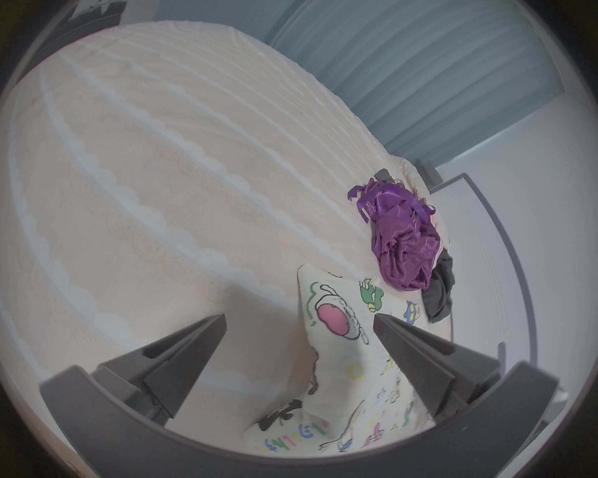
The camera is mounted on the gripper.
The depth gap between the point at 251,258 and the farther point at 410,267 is 11.1 centimetres.
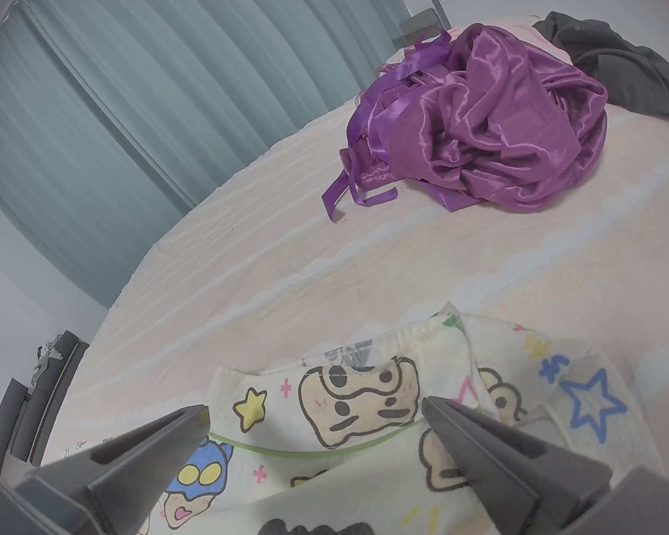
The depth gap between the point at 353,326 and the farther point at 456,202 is 2.3 centimetres.
